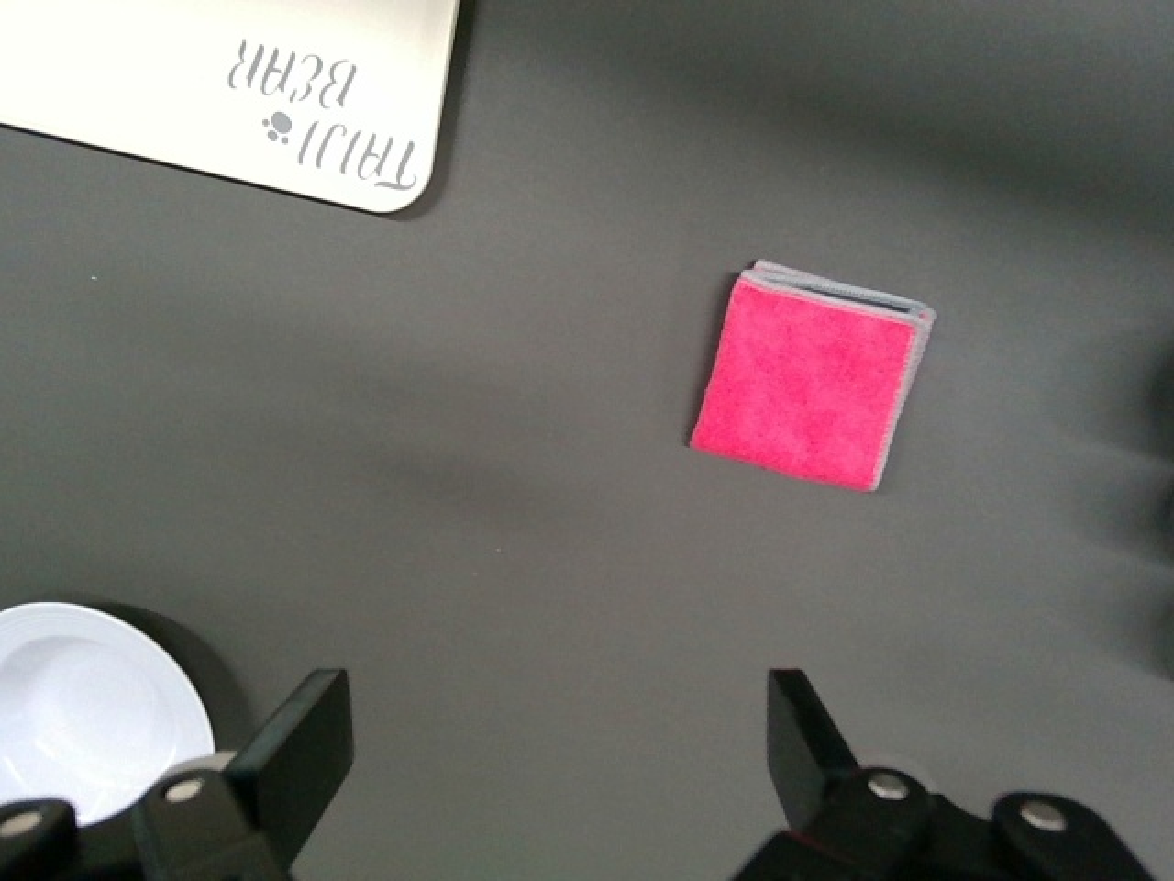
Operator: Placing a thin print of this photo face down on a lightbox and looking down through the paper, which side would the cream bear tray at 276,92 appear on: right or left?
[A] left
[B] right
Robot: B
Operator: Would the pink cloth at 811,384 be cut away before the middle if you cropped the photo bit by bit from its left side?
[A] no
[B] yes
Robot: A
